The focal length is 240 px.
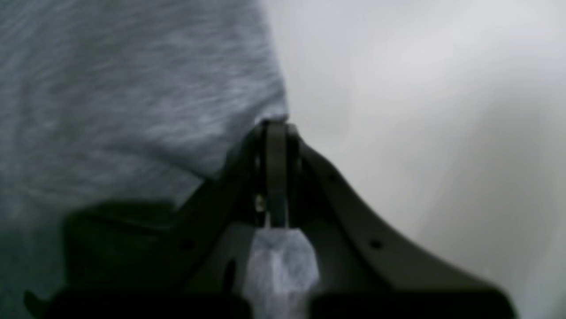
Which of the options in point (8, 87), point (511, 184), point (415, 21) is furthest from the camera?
point (511, 184)

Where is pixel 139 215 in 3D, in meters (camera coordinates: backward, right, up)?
(-0.110, -0.066, -0.025)

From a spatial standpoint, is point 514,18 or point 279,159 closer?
point 279,159

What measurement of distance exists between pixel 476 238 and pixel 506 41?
0.138m

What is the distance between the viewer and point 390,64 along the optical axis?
13.0cm

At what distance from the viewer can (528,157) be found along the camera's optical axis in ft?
0.572

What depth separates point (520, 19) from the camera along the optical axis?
141 millimetres

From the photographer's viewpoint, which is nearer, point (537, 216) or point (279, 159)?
point (279, 159)

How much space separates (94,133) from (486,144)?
0.737 feet

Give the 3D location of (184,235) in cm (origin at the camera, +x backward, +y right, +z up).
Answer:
(-6.1, -2.5, -1.9)

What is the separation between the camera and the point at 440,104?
14.4 cm

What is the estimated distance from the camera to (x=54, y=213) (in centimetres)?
10.4

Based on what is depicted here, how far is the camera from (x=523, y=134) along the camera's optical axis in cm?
16.7

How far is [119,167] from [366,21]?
0.445 feet

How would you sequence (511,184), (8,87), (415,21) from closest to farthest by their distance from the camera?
(8,87) < (415,21) < (511,184)

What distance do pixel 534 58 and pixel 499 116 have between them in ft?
0.134

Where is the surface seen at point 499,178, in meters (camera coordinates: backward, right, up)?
(-0.173, 0.155, -0.013)

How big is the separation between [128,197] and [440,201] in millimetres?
186

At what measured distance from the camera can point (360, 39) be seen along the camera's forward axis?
0.123 meters

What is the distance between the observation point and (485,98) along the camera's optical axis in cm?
15.2

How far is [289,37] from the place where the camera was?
116 mm

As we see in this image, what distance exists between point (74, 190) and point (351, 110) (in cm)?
13.7

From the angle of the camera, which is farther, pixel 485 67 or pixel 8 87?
pixel 485 67
